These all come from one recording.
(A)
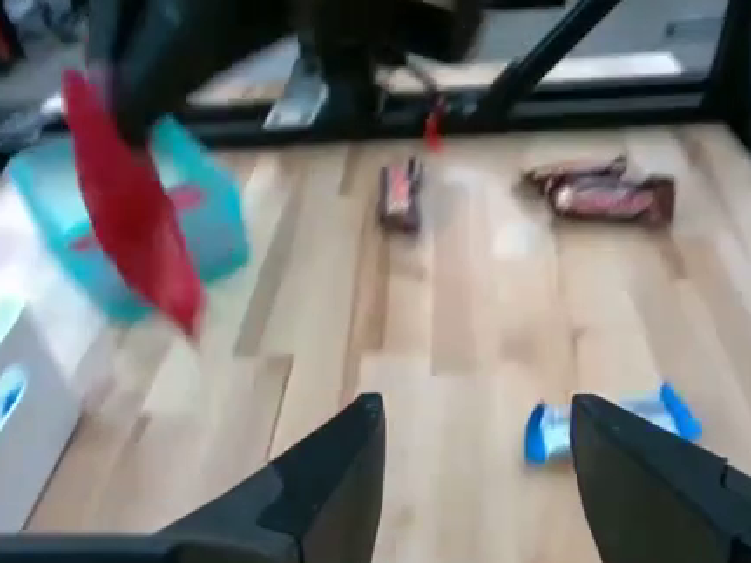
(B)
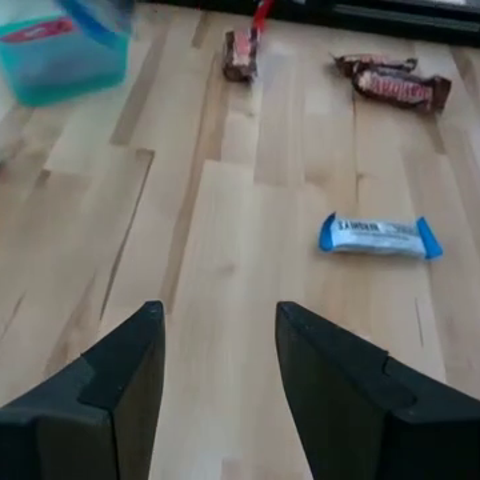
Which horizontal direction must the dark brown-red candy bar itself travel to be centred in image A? left
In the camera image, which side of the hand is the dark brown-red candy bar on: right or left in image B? right
